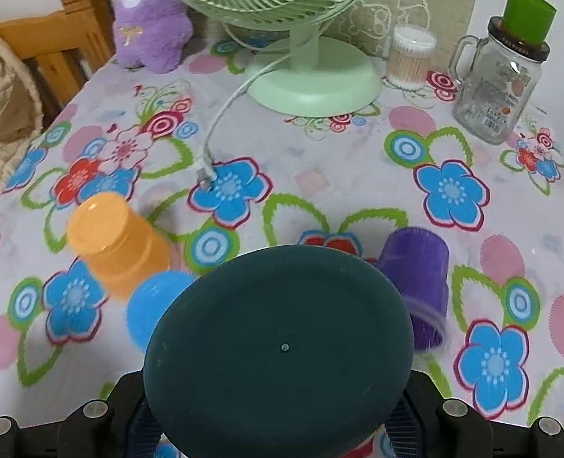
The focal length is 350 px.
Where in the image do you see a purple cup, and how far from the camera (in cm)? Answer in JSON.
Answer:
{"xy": [418, 284], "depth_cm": 20.0}

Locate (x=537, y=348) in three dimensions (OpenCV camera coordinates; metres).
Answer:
(0.226, 0.100, 0.228)

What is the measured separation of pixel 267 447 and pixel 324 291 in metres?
0.035

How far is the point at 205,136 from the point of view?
36.2cm

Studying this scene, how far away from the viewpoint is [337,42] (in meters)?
0.424

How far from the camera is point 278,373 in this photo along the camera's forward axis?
0.065 meters

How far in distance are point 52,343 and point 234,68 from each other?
402 mm

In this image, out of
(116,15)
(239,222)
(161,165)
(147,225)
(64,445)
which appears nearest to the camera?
(64,445)

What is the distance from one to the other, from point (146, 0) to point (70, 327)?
40.6cm

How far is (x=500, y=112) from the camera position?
1.006 ft

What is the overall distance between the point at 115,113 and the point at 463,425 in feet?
1.568

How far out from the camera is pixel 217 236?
0.978 ft

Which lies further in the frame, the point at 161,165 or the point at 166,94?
the point at 166,94

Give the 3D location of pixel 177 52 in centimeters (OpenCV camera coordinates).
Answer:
(-14.7, -25.7, 43.6)

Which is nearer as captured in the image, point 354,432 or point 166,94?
point 354,432

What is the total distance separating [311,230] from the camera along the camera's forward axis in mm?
297

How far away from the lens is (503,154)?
34.4 cm

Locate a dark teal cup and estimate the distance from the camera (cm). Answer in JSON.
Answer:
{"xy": [278, 362], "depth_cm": 6.5}

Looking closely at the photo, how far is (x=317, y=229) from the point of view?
11.71 inches
